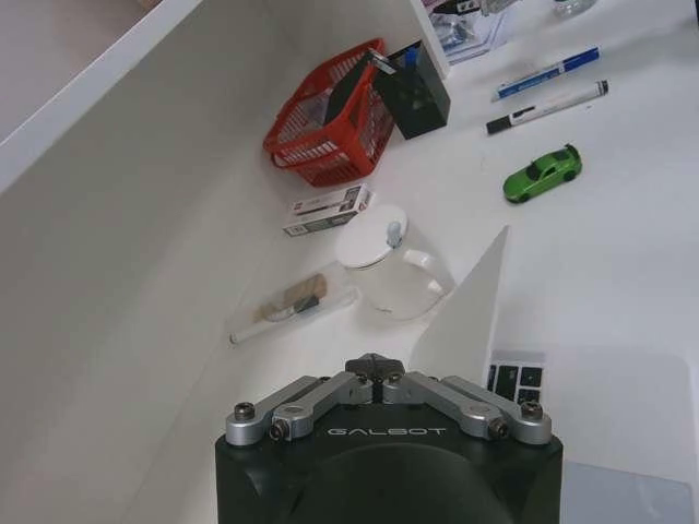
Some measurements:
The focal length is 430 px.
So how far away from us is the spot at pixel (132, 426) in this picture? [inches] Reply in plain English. From the lens, the spot at pixel (132, 426) is about 20.9 inches away.
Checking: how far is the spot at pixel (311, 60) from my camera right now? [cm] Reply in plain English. From the lens, the spot at pixel (311, 60) is about 82.3 centimetres away.
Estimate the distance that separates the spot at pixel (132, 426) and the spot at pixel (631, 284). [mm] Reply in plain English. The spot at pixel (631, 284) lies at a distance from the spot at pixel (132, 426) of about 559 millimetres.
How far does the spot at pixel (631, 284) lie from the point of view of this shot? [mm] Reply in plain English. The spot at pixel (631, 284) is at a depth of 329 millimetres.
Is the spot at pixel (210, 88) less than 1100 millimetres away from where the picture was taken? yes
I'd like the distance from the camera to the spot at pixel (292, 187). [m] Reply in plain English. The spot at pixel (292, 187) lies at roughly 0.761 metres from the camera.
